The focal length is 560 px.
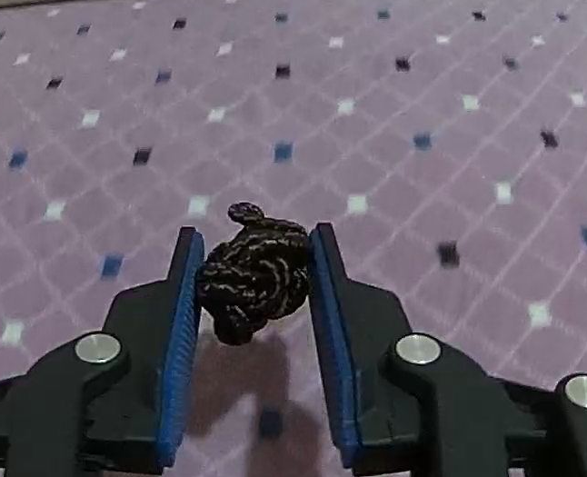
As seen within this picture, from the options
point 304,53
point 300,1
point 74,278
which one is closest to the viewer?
point 74,278

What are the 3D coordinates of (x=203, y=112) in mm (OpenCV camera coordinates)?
(-37, -51, 224)

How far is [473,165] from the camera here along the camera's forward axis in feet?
0.66

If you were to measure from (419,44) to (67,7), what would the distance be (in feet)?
0.66

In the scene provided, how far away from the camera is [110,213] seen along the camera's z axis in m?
0.19

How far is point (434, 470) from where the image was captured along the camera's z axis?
0.06 meters

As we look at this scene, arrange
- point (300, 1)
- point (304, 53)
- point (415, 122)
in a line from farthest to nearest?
point (300, 1) > point (304, 53) > point (415, 122)

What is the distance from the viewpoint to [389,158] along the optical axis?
20.5 cm

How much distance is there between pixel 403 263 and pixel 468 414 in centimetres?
11.1

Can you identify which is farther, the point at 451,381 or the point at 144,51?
the point at 144,51

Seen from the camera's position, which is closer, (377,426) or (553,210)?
(377,426)

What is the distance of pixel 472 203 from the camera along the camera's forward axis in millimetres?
190

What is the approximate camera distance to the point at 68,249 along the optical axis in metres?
0.18

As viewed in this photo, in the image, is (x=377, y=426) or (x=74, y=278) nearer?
(x=377, y=426)

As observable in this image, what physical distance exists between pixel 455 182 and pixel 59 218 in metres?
0.14

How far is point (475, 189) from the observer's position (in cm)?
19.4

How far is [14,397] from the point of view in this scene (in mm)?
66

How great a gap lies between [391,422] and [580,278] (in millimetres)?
125

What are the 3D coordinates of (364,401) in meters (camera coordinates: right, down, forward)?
(0.010, 0.023, 0.074)

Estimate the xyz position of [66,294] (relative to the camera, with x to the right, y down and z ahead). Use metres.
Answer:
(-0.072, 0.021, 0.171)

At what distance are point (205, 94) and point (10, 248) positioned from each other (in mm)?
104

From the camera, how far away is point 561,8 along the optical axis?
275 millimetres
